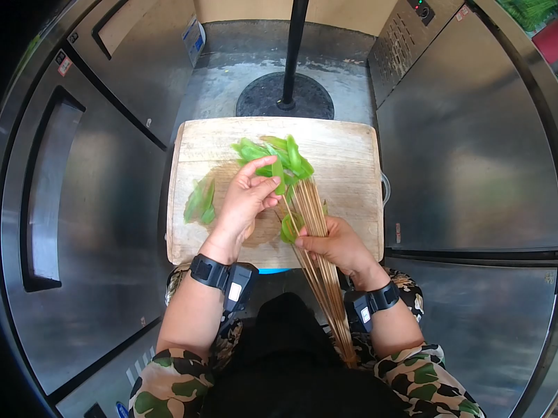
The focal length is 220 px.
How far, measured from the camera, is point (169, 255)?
426 millimetres

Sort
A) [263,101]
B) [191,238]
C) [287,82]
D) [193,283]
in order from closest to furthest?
1. [193,283]
2. [191,238]
3. [287,82]
4. [263,101]

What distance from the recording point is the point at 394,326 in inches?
10.07

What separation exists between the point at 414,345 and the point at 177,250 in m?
0.486

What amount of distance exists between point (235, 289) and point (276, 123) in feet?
1.205

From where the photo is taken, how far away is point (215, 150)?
45.6cm

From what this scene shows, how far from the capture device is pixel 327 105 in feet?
2.786

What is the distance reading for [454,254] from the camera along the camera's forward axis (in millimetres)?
344

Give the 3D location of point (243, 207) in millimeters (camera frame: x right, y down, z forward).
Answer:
(-47, -2, 287)

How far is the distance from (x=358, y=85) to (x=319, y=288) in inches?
41.03

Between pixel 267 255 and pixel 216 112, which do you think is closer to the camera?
pixel 267 255

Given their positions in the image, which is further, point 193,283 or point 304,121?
point 304,121

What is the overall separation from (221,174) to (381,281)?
36.8 centimetres

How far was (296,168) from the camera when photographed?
439 millimetres

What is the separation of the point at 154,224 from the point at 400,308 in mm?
692

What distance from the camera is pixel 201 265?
0.872ft

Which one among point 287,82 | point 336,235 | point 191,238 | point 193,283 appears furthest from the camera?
point 287,82

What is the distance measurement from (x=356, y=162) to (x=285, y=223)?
237mm

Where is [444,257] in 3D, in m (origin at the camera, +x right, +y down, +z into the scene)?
(0.375, 0.112, 0.374)

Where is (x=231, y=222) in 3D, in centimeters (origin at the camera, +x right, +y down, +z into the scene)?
(-6.4, 1.8, 28.0)

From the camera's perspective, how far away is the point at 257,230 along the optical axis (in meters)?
0.437

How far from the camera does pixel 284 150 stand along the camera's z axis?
0.448 m
